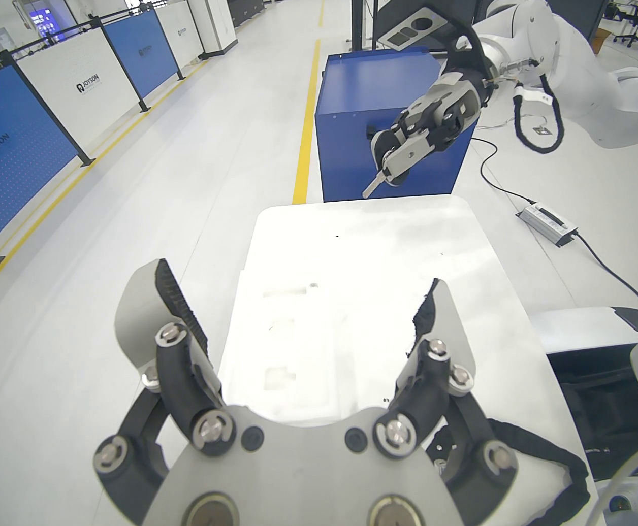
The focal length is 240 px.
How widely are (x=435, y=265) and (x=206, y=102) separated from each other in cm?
393.5

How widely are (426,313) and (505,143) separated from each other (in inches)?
99.53

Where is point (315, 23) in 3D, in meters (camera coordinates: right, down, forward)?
(-0.070, -5.191, 5.064)

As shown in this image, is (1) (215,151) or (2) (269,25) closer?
(1) (215,151)

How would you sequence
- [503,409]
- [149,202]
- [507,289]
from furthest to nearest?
1. [149,202]
2. [507,289]
3. [503,409]

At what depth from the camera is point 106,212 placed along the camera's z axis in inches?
73.97

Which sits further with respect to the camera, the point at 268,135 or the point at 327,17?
the point at 327,17

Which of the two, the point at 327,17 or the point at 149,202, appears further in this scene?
the point at 327,17

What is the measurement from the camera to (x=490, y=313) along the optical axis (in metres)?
0.479

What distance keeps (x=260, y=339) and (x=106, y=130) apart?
4.194 metres

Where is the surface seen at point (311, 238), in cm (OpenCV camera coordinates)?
(-2.1, -6.6, 65.4)

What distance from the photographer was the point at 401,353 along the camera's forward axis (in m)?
0.446

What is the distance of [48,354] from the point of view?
111.1 centimetres

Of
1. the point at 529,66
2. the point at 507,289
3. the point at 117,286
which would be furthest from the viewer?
the point at 117,286

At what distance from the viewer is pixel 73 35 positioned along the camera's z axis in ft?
7.698

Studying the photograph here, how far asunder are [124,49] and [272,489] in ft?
16.271

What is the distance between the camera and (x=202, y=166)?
214.6cm

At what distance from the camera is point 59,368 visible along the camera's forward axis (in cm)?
105.6

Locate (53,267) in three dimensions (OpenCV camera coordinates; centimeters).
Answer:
(-189.9, 3.1, 153.7)

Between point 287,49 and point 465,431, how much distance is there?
604.3 cm

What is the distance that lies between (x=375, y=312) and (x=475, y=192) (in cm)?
155.9

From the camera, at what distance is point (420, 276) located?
54.6 cm

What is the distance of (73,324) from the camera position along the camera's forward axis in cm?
121.6
